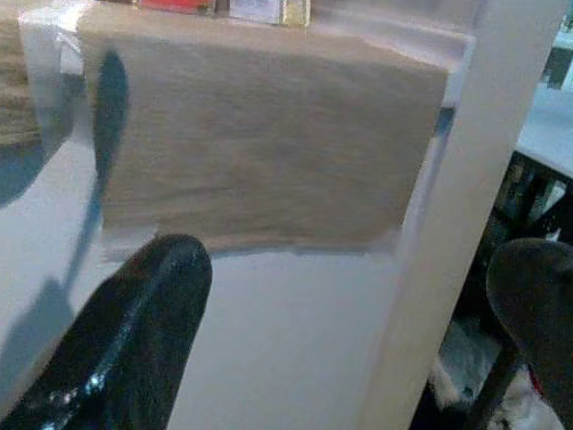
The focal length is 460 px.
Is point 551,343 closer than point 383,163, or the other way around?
point 551,343

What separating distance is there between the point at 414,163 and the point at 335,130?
0.101 meters

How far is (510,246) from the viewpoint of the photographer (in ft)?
0.311

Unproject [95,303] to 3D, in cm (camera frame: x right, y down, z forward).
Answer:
(-2.8, 1.3, 7.0)

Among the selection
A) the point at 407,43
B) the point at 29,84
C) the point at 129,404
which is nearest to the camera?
the point at 129,404

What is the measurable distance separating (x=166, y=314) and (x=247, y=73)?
357 millimetres

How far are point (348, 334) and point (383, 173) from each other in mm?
230

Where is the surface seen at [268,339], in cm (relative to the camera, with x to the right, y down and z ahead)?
(-2.2, 15.3, 56.5)

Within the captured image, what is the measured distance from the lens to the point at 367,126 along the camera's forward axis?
0.451m

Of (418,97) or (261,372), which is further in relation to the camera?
(261,372)

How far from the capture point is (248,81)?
0.409 meters

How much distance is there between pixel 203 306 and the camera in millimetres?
101

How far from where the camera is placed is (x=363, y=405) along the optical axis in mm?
681

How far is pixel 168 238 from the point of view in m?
0.093

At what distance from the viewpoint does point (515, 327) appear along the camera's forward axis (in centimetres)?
9.2

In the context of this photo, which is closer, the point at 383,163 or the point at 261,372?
the point at 383,163

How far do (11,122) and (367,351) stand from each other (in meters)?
0.484

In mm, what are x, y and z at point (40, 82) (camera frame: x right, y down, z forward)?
(-187, -101, 366)

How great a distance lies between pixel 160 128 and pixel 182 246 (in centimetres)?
34.2

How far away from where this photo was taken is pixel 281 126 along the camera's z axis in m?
0.433

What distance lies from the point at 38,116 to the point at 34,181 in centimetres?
6.9

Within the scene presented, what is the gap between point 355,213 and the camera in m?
0.503

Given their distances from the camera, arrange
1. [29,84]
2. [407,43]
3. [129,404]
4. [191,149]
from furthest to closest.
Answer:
1. [407,43]
2. [191,149]
3. [29,84]
4. [129,404]
